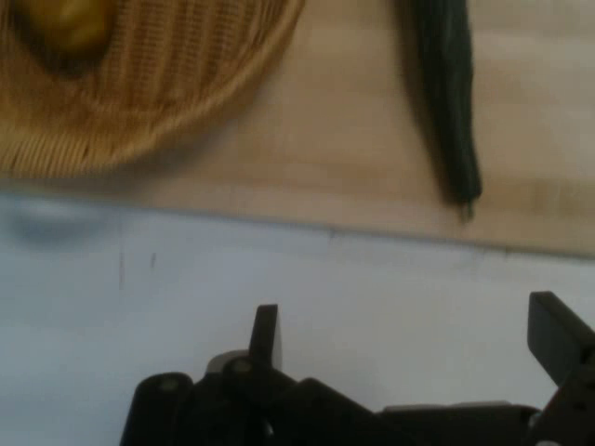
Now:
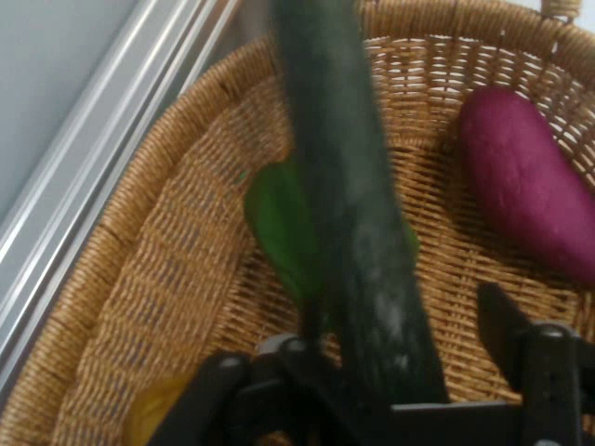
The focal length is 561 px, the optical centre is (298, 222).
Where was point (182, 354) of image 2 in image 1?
out of view
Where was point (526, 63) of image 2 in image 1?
out of view
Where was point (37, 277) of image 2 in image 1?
out of view
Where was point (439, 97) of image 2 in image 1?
out of view
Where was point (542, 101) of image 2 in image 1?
out of view
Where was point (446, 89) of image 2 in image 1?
out of view
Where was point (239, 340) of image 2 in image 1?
out of view
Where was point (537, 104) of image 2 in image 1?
out of view
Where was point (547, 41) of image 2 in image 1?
out of view
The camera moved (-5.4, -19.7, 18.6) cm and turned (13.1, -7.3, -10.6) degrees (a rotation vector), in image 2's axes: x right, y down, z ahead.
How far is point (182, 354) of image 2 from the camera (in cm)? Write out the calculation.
In image 1: out of view, so can't triangulate
Estimated depth ≈ 29.0 cm
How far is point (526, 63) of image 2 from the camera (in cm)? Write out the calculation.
In image 1: out of view, so can't triangulate
Estimated depth ≈ 28.3 cm
